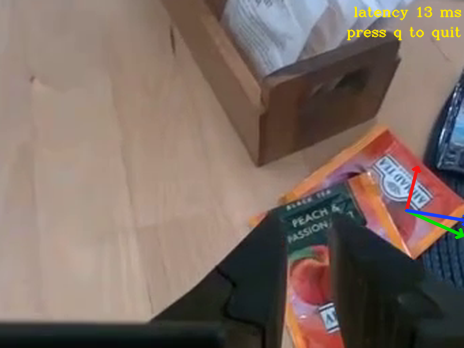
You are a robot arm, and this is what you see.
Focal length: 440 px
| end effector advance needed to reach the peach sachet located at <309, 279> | 0.078 m. |
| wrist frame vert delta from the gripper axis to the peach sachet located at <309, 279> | Down 0.067 m. |
